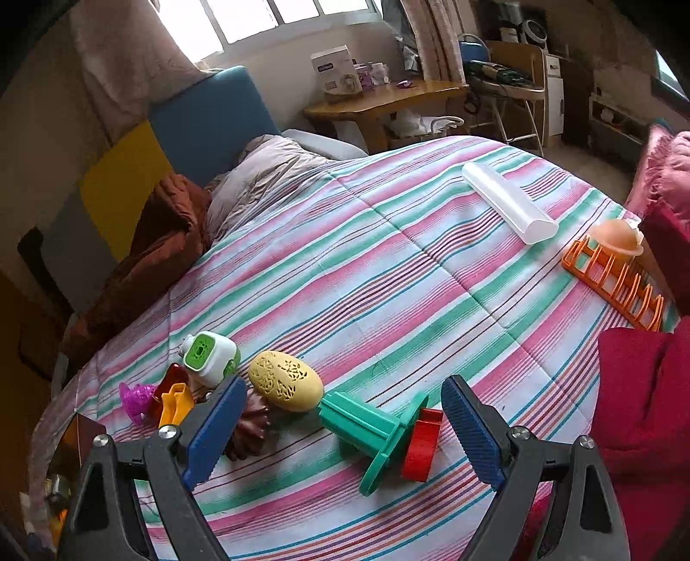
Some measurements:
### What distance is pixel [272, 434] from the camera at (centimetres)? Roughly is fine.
20 centimetres or so.

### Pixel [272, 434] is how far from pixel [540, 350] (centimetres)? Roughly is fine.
~23 centimetres

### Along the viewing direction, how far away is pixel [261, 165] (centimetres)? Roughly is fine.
Estimated at 52 centimetres.

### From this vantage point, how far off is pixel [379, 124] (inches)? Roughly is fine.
Somewhere near 28 inches.

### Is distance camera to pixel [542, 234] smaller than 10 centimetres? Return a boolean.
False

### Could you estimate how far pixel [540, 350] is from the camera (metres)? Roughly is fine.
Pixel [540, 350] sits about 0.17 metres away.

